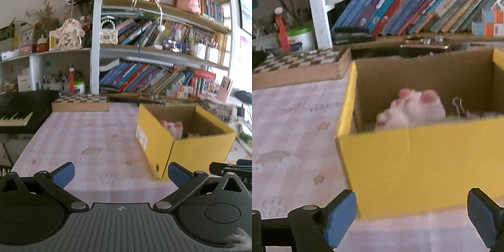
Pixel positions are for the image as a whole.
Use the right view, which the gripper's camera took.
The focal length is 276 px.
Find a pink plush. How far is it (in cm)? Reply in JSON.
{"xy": [411, 108], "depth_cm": 37.6}
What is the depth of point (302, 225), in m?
0.078
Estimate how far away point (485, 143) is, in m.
0.262
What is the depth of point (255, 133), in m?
0.478
